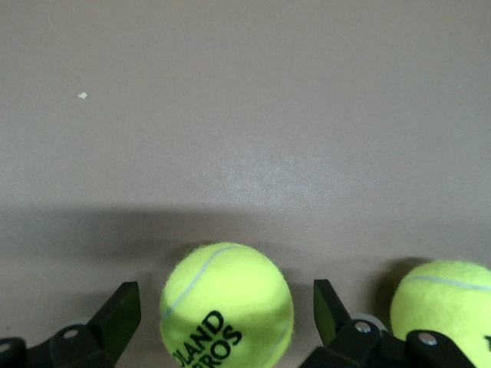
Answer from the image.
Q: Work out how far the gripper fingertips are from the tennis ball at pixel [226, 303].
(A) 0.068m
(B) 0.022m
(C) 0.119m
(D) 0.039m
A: D
